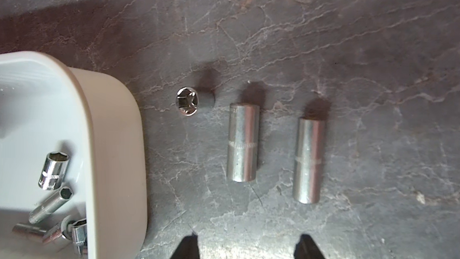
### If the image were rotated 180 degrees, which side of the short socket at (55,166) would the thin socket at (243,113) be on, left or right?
left

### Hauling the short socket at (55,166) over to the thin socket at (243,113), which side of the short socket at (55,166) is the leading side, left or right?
right

